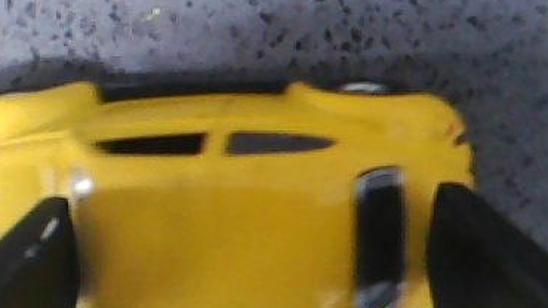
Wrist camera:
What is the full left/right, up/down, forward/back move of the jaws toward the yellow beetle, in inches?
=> 0.1 inches left / 0.2 inches up / 0.1 inches back.
